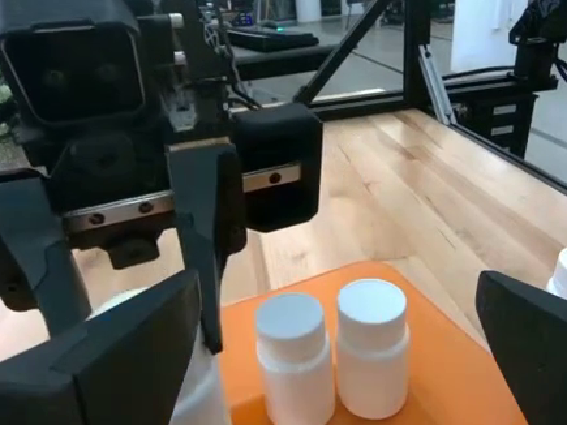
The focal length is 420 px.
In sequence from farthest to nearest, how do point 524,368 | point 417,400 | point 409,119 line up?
point 409,119, point 417,400, point 524,368

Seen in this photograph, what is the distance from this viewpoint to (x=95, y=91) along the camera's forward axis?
0.16m

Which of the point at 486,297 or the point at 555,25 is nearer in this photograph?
the point at 486,297

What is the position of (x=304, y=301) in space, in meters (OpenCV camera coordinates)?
(0.011, 0.048, 0.224)

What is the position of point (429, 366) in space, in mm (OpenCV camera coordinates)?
(93, 98, 263)

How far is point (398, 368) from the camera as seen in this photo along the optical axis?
8.63 inches

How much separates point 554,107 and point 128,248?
2.97 meters

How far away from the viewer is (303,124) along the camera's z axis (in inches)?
7.65

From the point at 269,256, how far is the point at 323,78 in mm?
428

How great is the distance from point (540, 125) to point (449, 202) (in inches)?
90.45

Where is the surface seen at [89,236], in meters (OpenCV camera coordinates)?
(-0.081, 0.010, 0.179)

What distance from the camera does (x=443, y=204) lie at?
1.456ft

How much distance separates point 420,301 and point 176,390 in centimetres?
26.2

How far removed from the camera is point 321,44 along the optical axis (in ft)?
3.65

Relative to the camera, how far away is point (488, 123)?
2.539 feet

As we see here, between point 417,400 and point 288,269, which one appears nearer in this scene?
point 417,400

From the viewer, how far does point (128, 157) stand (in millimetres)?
173

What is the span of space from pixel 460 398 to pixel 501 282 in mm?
182

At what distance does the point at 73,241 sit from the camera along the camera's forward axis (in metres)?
0.18

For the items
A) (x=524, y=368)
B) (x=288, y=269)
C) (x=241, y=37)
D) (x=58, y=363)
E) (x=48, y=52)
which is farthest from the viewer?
(x=241, y=37)

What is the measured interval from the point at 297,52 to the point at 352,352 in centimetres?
98.3

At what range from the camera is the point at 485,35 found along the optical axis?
3172mm

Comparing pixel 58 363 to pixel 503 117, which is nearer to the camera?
pixel 58 363
